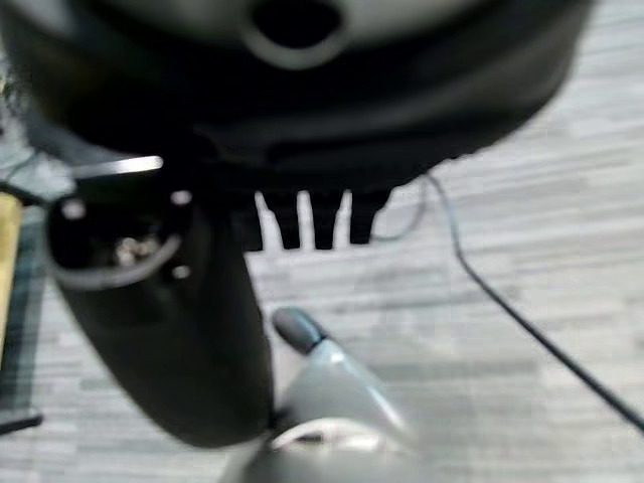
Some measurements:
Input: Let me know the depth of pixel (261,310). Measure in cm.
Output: 8.8 cm
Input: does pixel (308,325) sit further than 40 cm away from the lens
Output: Yes
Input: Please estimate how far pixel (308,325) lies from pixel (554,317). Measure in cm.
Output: 44.5 cm
